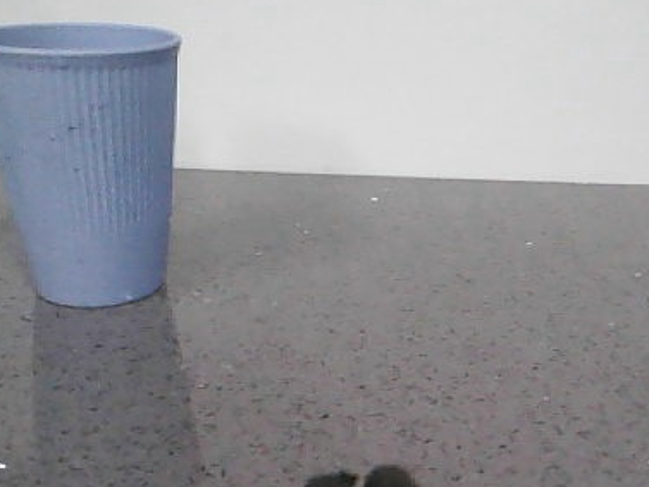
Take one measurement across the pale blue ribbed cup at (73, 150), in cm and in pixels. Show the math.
Physical span ~ 12.6 cm
Endpoints: (73, 23), (73, 305)
Span in pixels = 305 - 23 = 282 px
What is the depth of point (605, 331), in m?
0.364
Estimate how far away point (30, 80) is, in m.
0.309
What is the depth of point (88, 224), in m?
0.342
